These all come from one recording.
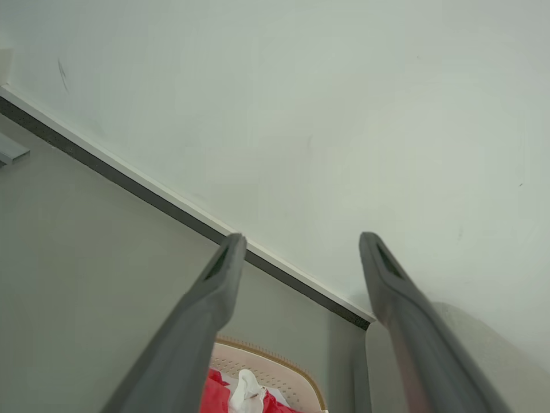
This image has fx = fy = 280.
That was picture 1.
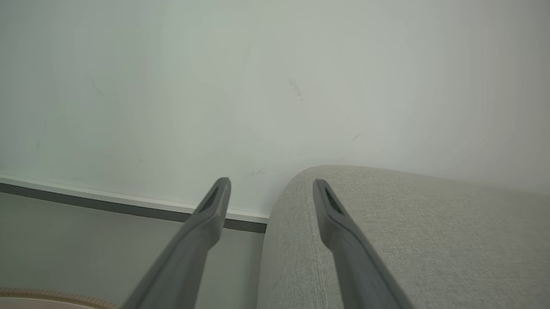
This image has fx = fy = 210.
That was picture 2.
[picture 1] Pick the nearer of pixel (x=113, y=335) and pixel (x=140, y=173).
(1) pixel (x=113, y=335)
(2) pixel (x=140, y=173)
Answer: 1
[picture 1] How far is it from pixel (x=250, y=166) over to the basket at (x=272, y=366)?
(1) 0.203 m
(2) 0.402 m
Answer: 2
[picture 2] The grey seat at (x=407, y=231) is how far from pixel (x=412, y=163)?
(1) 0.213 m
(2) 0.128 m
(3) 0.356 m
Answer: 3
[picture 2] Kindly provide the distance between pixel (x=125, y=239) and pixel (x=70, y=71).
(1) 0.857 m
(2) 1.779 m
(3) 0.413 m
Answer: 3
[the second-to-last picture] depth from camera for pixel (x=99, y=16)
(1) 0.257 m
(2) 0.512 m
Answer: 2
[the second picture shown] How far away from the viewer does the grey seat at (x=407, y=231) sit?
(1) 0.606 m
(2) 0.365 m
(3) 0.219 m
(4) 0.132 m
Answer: 3
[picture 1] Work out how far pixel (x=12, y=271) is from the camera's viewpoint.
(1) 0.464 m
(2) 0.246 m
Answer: 1
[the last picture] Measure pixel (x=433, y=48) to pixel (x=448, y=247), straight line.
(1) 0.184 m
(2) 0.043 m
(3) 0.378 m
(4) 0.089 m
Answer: 3
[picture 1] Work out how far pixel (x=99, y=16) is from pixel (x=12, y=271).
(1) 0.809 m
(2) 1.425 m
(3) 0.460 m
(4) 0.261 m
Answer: 3
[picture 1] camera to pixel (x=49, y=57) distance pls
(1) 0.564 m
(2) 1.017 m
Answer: 1
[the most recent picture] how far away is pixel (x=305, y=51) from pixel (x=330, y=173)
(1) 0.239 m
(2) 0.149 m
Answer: 1
